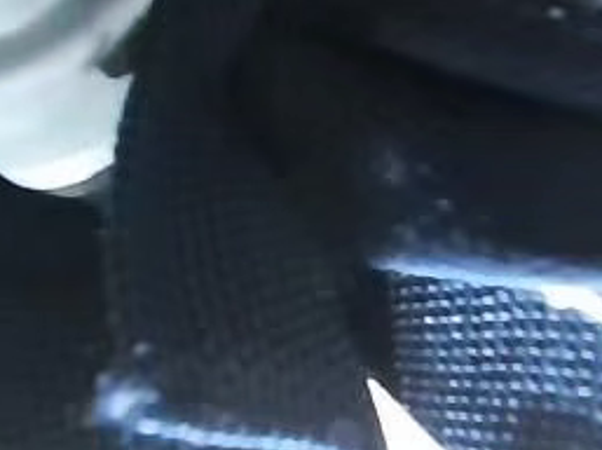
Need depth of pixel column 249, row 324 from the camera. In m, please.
0.055 m

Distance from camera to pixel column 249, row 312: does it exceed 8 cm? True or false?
False

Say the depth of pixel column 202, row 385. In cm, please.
5.2 cm

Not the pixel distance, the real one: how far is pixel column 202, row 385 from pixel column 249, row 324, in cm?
0.6 cm

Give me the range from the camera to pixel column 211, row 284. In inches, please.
2.1 in

